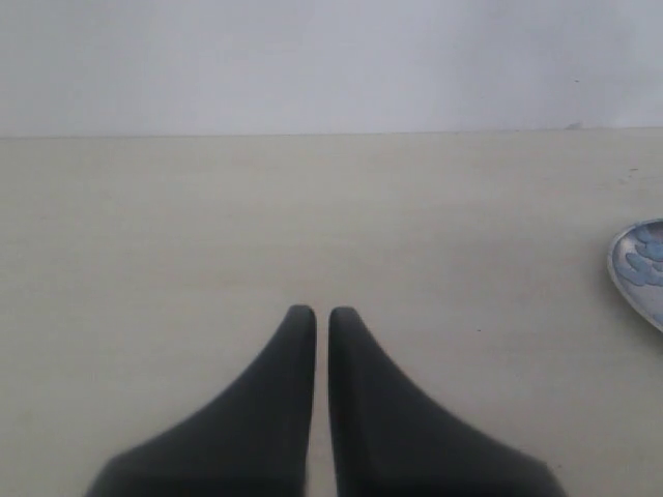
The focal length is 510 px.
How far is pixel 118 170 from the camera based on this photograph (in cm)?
59.8

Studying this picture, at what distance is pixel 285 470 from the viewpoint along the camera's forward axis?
0.178 ft

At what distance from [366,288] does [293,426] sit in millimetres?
346

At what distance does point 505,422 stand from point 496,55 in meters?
0.472

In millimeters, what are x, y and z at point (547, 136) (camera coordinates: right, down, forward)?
(282, -116, 664)

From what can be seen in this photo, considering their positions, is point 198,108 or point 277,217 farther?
point 198,108

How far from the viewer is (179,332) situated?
37.3cm

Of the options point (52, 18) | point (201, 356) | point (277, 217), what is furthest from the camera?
point (52, 18)

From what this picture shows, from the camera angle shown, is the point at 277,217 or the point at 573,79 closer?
the point at 277,217

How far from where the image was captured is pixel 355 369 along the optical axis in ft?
0.279

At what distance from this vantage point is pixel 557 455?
0.945 feet

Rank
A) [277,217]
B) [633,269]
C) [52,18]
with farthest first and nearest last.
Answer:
1. [52,18]
2. [277,217]
3. [633,269]

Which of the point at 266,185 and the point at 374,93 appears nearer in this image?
the point at 266,185

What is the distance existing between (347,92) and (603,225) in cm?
33.5

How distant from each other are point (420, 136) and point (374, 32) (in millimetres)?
144

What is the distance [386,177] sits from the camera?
1.879 feet

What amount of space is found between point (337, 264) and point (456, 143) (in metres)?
0.295

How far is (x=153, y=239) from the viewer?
47.6 centimetres

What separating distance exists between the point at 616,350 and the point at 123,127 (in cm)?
60.8

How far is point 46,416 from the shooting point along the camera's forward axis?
0.316 meters

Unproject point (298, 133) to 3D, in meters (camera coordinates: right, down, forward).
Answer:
(-0.041, -0.124, 0.683)

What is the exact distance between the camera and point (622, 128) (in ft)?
2.231

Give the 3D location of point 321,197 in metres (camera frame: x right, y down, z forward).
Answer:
(-0.008, -0.030, 0.539)
